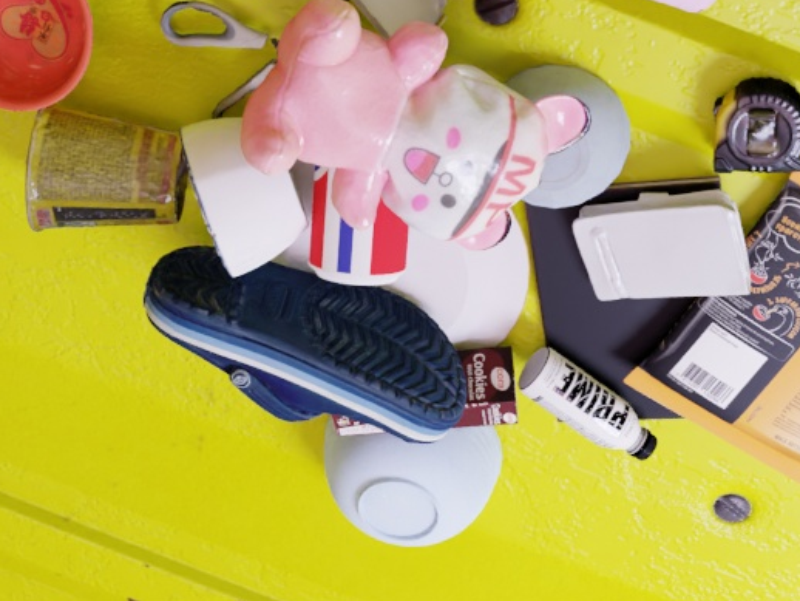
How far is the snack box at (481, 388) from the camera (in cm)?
110.1
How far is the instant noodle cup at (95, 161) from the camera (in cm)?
105.5
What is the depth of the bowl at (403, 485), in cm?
114.5
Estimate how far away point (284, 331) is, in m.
1.016
